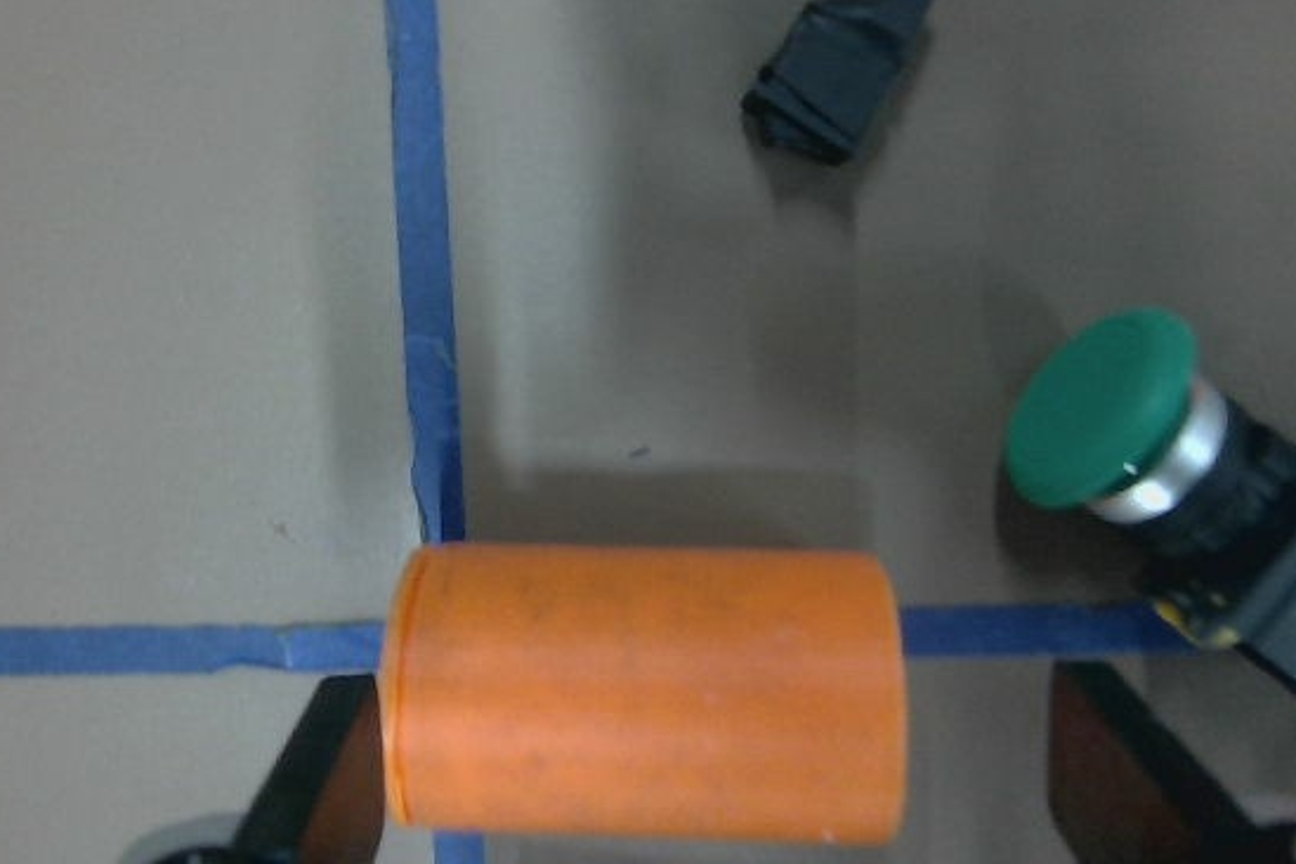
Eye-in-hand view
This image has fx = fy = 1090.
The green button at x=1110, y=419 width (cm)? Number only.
3.8
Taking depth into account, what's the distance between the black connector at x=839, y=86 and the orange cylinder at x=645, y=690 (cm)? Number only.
10.3
